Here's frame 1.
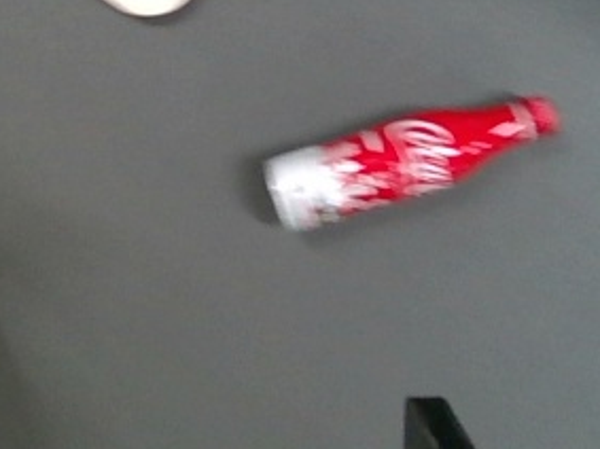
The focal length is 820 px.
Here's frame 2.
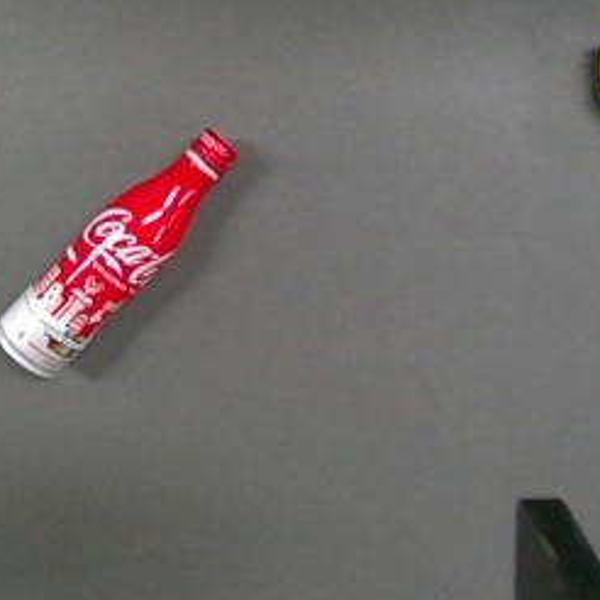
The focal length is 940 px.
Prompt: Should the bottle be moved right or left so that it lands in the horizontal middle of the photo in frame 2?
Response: right

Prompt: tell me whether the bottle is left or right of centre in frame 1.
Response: right

